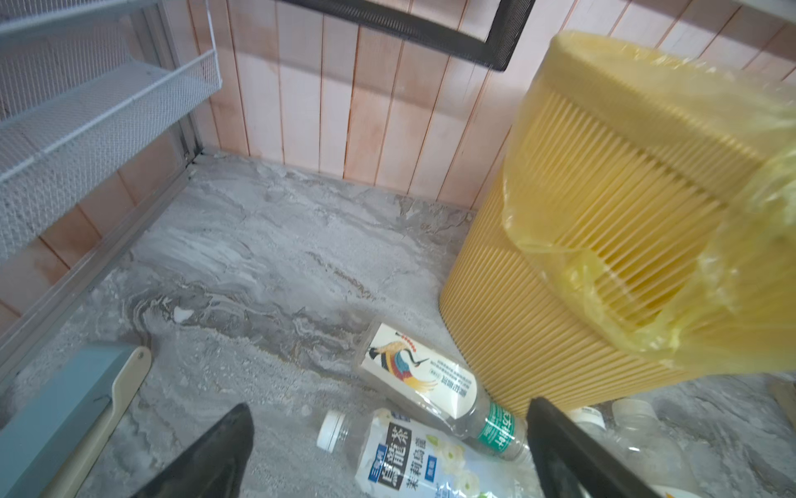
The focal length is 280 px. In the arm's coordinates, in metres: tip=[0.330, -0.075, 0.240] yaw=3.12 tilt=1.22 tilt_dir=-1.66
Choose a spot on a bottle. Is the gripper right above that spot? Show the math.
Bottle: at (432, 386)
Where the gripper would land: (337, 491)
Gap right in the image ≈ 0.080 m
Gap up in the image ≈ 0.074 m
Image right, in the arm's axes = (cos(yaw), sin(yaw)) = (cos(3.12), sin(3.12)) = (-1.000, 0.022)
Image up, in the arm's axes = (-sin(yaw), cos(yaw)) = (-0.022, -1.000)
Move = gap right × image right + gap up × image up = 0.080 × (-1.000, 0.022) + 0.074 × (-0.022, -1.000) = (-0.082, -0.072) m
New position = tip + move = (0.330, -0.075) + (-0.082, -0.072) = (0.248, -0.147) m
Length of the move = √((-0.082)² + (-0.072)²) = 0.109 m
Lined up (within 0.02 m)? 0.109 ≥ 0.02, so no
